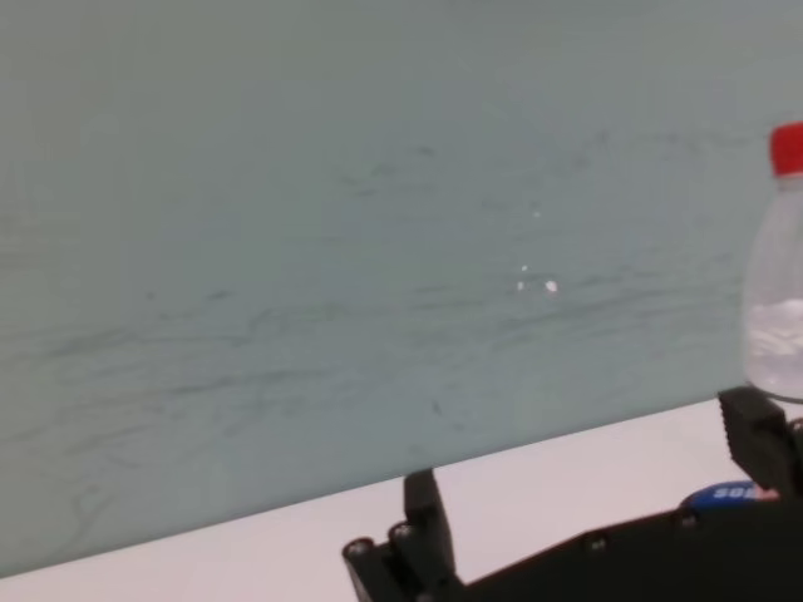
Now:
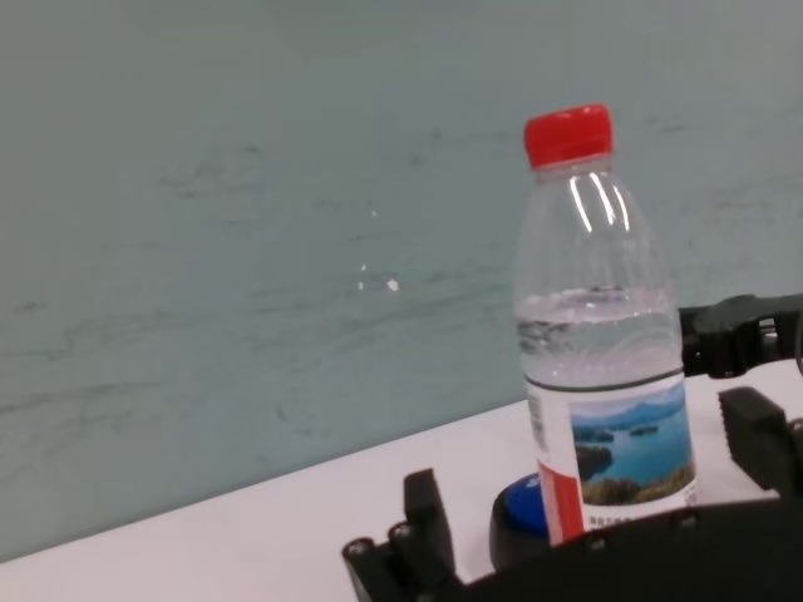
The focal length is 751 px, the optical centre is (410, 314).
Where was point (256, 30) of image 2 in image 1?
[435, 31]
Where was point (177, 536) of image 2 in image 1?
[339, 520]
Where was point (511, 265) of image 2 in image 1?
[670, 270]
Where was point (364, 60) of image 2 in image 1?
[536, 60]
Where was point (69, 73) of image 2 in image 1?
[261, 72]
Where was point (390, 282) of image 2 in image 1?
[549, 283]
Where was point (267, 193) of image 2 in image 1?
[435, 192]
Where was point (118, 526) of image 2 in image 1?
[280, 506]
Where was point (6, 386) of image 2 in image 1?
[190, 367]
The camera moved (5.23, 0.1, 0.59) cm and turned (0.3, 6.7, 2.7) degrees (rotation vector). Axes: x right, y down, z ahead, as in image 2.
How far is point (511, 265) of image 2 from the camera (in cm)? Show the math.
Match in image 1: (670, 270)
Lens distortion: small
Without the rotation = (670, 270) rotated by (-0.3, -6.7, -2.7) degrees = (573, 266)
Shift in x = 573 - 511 = 62 px
Pixels from centre = 573 - 410 = 163 px
Depth = (focal length · move right - pixels from centre · move ahead) / shift = (751 · 5.23 - 163 · 0.59) / 62 = (3927.73 - 96.17) / 62 = 3831.56 / 62 = 61.8 cm
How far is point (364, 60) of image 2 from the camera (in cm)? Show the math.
Match in image 1: (536, 60)
Lens distortion: small
Without the rotation = (536, 60) rotated by (-0.3, -6.7, -2.7) degrees = (435, 64)
Shift in x = 435 - 364 = 71 px
Pixels from centre = 435 - 410 = 25 px
Depth = (focal length · move right - pixels from centre · move ahead) / shift = (751 · 5.23 - 25 · 0.59) / 71 = (3927.73 - 14.75) / 71 = 3912.98 / 71 = 55.1 cm
